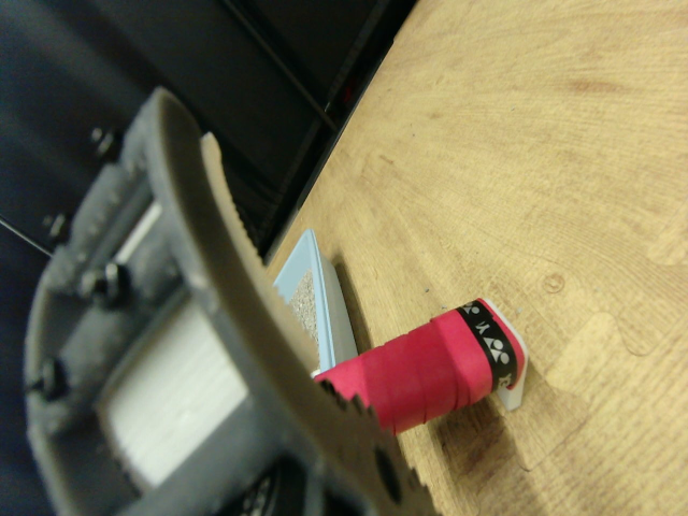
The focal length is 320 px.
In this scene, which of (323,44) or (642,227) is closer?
(642,227)

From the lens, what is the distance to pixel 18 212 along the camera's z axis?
1.958 feet

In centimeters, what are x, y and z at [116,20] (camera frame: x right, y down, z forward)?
(-38.9, -37.9, 59.8)

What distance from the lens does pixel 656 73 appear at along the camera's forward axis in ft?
0.49

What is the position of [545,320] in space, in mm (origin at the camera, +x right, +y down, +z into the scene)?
(88, 38, 132)

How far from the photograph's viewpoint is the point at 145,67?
0.63m

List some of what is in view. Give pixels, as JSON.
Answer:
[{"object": "tray", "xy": [312, 285]}, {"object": "red handle", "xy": [424, 372]}]

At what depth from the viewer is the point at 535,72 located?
0.23 m

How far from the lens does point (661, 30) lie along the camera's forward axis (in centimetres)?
15.6

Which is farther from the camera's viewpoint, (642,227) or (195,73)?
(195,73)

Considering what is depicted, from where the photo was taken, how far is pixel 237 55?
66.3 cm

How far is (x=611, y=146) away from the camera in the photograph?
14.9cm

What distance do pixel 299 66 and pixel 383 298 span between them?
2.007ft

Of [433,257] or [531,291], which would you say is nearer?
[531,291]

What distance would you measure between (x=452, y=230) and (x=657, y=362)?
0.13 metres

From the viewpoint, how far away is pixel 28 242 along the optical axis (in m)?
0.60

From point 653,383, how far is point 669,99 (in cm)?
12.0

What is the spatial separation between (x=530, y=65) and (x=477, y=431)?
242 mm
